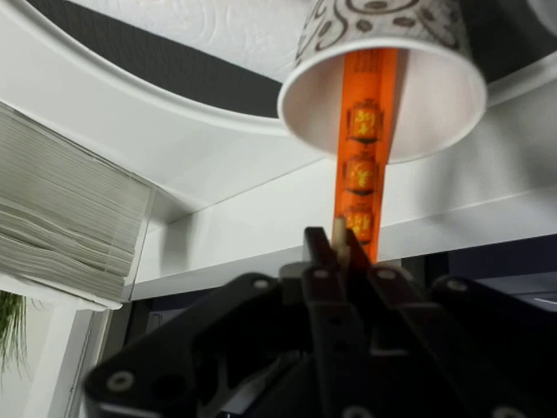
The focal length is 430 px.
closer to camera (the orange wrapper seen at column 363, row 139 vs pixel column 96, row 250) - The orange wrapper seen at column 363, row 139.
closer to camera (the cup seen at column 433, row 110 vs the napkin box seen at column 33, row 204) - The cup.
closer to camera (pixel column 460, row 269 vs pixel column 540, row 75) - Pixel column 540, row 75.
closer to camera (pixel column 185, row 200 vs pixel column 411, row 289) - Pixel column 411, row 289.
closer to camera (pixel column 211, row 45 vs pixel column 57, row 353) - Pixel column 211, row 45.
